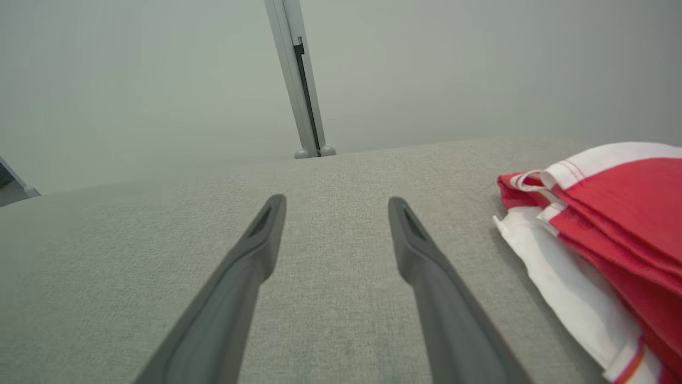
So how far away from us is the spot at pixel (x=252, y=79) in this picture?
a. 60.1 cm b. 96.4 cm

a

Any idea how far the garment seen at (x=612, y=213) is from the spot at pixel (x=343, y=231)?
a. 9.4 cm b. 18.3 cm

b

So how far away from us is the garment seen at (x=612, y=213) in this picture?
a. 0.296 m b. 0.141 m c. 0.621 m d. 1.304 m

b

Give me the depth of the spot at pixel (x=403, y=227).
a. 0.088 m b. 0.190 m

a

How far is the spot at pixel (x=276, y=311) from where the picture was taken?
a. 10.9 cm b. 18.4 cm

b

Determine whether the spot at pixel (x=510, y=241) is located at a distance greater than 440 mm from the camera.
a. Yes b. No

b

